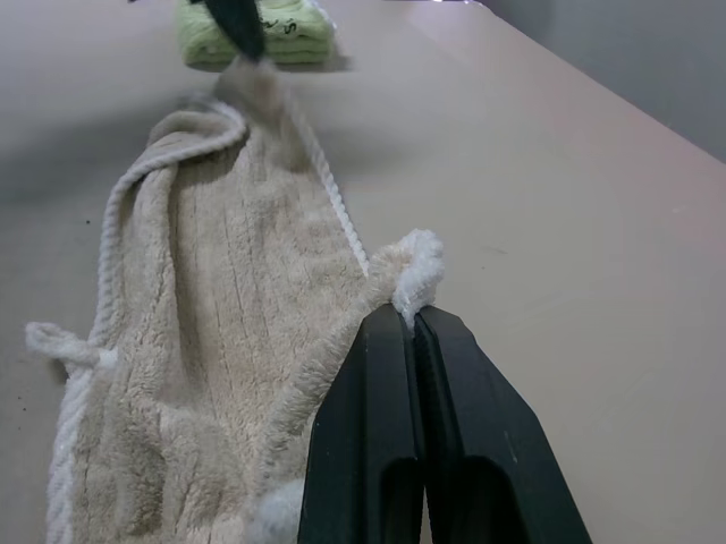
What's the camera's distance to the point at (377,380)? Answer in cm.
6.7 centimeters

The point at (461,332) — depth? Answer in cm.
7.7 centimeters

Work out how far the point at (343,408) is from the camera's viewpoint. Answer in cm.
6.6 centimeters

